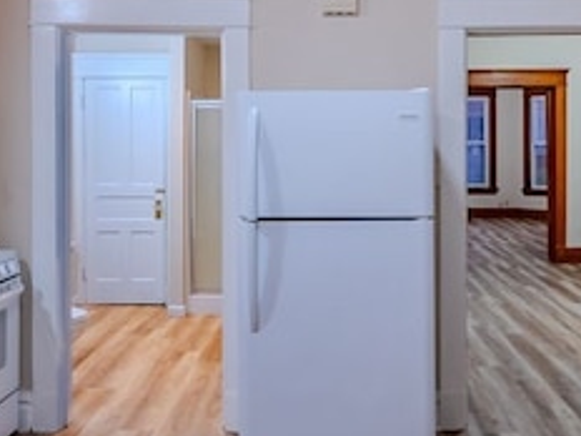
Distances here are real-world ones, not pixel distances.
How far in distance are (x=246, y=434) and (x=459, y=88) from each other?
1850 millimetres

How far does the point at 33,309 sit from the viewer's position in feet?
12.0

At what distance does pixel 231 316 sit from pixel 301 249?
3.01 feet

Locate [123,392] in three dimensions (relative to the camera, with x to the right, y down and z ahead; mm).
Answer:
(-908, 949, 4253)

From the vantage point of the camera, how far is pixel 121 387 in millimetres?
4337

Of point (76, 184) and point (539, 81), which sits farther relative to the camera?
point (539, 81)

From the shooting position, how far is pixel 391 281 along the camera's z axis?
274cm

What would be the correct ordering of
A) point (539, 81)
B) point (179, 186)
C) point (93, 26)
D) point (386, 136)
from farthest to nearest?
point (539, 81) > point (179, 186) > point (93, 26) > point (386, 136)

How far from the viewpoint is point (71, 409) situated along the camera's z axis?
399 centimetres

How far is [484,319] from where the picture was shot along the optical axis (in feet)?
18.9

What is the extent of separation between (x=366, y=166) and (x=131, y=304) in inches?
156

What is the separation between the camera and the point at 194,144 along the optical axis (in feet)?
19.5

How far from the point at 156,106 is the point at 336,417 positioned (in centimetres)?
384

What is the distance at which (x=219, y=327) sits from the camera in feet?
18.5

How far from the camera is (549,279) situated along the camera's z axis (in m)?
7.32

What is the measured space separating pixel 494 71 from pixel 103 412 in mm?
5802

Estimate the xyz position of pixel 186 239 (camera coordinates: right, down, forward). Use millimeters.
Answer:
(-815, 149, 5987)

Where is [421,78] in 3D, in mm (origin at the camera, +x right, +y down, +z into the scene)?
(653, -690, 3495)

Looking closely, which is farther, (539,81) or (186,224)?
(539,81)

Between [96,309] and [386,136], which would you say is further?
[96,309]

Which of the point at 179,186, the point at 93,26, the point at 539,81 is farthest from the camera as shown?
the point at 539,81

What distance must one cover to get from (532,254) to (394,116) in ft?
21.8

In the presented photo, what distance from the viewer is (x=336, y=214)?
2723 millimetres
